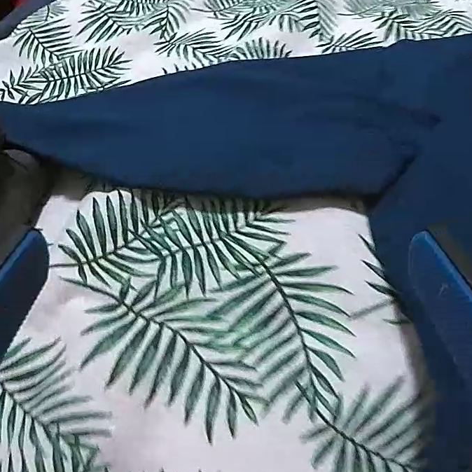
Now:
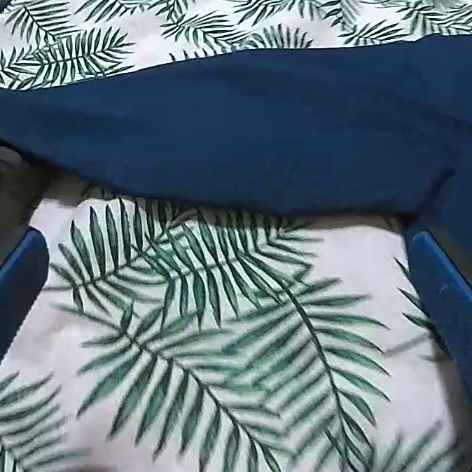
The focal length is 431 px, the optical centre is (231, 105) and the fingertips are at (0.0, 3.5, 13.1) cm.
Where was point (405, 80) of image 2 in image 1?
[380, 85]
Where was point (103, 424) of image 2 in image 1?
[101, 375]
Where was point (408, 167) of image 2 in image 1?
[374, 156]
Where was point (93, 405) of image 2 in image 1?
[93, 360]
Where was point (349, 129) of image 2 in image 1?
[322, 126]
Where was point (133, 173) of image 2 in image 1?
[131, 168]
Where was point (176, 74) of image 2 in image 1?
[168, 85]
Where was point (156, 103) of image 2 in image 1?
[151, 111]
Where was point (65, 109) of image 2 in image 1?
[70, 118]
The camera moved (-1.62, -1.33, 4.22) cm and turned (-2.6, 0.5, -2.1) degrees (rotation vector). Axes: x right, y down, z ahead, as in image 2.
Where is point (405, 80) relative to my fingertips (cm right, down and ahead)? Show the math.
Match in image 1: (380, 85)
Lens distortion: too large to triangulate
Depth: about 30.8 cm
Right of the camera: about 13.2 cm
Down from the camera: about -1.9 cm
Offset = (right, down, depth) - fingertips = (13.2, -1.9, 30.8) - (0.0, 3.5, 13.1) = (13.2, -5.4, 17.7) cm
Would closing now pinch that exact spot? no
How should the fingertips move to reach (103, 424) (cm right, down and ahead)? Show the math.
Match in image 1: (101, 375)
Lens distortion: too large to triangulate
Depth: about 14.9 cm
Right of the camera: about -5.8 cm
Down from the camera: about 14.4 cm
Offset = (right, down, depth) - fingertips = (-5.8, 14.4, 14.9) - (0.0, 3.5, 13.1) = (-5.8, 10.9, 1.8) cm
Would closing now pinch that exact spot? no
